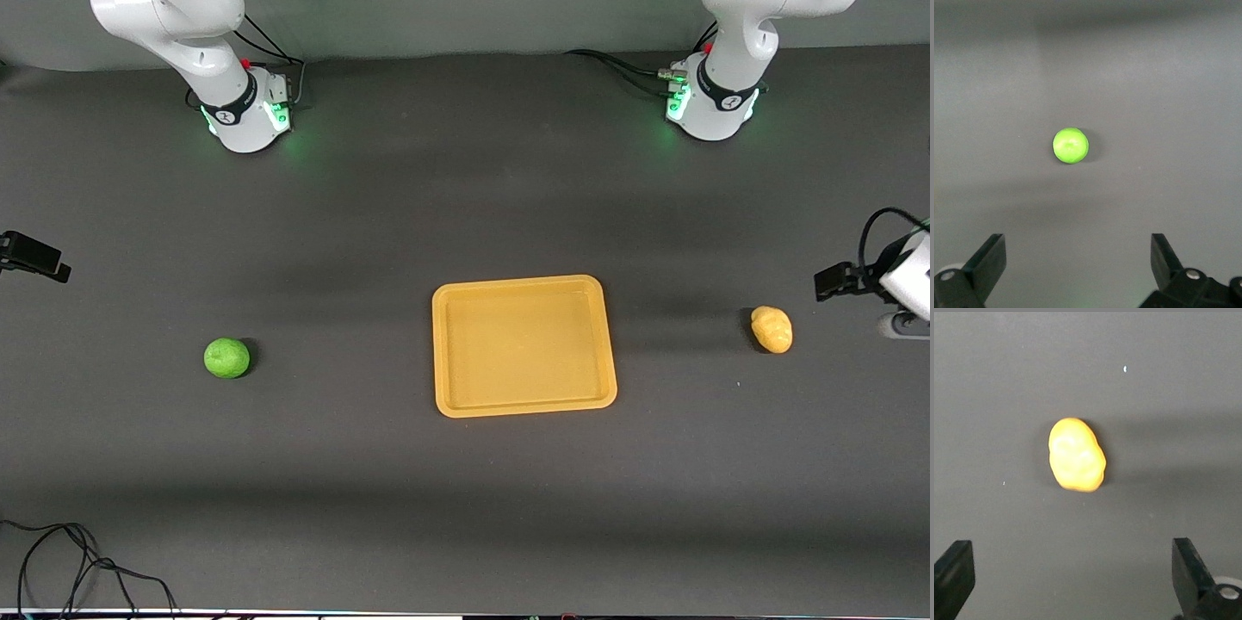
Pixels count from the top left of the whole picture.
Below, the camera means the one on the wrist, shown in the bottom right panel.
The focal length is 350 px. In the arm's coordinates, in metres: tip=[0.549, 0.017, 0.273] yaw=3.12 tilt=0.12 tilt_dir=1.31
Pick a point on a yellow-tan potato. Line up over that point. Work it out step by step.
Yellow-tan potato: pixel (1075, 456)
Where the gripper would land: (1093, 439)
Offset right in the image ≈ -0.021 m
Offset up in the image ≈ -0.016 m
Image right, in the arm's axes = (cos(yaw), sin(yaw)) = (cos(3.12), sin(3.12)) = (-1.000, 0.022)
Image up, in the arm's axes = (-sin(yaw), cos(yaw)) = (-0.022, -1.000)
Move = offset right × image right + offset up × image up = -0.021 × (-1.000, 0.022) + (-0.016) × (-0.022, -1.000) = (0.021, 0.016) m
Goal = tip + move = (0.549, 0.017) + (0.021, 0.016) = (0.570, 0.033) m
Distance to move = √(0.021² + 0.016²) = 0.026 m
Already lined up (within 0.02 m)? 0.026 ≥ 0.02, so no
